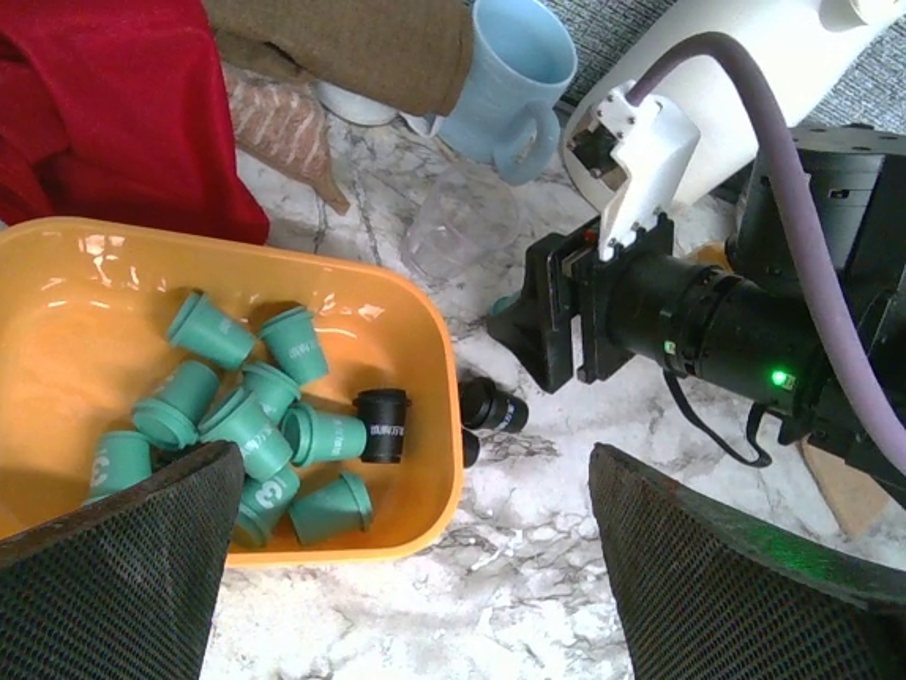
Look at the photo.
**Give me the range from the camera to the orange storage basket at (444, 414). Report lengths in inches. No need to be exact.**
14 inches

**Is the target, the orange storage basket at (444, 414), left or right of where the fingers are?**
Right

